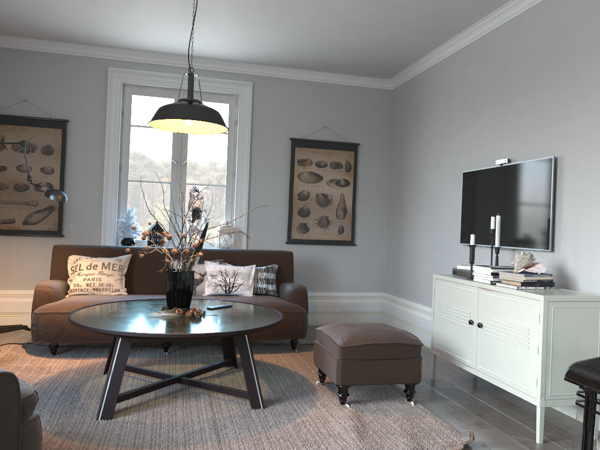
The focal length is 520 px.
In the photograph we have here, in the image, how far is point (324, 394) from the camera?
3261mm

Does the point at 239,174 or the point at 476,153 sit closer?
the point at 476,153

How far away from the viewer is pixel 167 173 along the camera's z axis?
210 inches

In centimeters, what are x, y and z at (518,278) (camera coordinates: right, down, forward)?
(124, 32, 295)

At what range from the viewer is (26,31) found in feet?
15.5

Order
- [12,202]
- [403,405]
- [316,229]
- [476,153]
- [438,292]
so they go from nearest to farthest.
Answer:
[403,405] < [438,292] < [476,153] < [12,202] < [316,229]

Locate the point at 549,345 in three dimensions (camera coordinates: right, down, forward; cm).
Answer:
(128, 64, 266)

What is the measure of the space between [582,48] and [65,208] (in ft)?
14.8

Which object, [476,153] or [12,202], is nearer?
[476,153]

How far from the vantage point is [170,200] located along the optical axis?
5.34 metres

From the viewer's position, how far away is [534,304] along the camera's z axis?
272 cm

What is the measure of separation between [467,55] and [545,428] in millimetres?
2961

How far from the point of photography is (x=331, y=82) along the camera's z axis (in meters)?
5.70

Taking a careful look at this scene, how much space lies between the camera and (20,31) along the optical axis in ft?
15.5

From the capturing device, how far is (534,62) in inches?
141

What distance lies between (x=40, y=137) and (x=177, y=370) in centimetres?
277

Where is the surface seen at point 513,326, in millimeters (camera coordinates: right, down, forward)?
(1181, 581, 2873)

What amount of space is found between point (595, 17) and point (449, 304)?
197 cm

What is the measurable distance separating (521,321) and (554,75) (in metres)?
1.66

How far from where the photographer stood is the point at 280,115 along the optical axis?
220 inches

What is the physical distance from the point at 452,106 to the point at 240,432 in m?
3.32

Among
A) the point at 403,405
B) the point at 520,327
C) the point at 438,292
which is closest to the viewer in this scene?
the point at 520,327

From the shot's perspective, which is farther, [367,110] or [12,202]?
[367,110]
